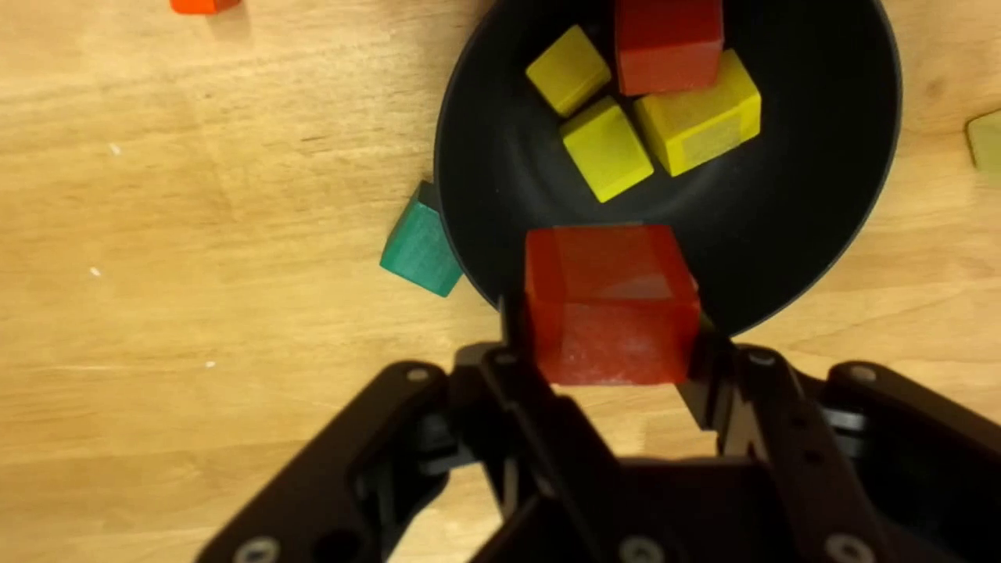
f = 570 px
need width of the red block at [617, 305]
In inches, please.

About 1.7 inches.

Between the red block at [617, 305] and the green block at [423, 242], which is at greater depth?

The green block.

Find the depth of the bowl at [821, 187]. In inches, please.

About 9.4 inches.

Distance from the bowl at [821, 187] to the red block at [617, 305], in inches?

About 6.0 inches.

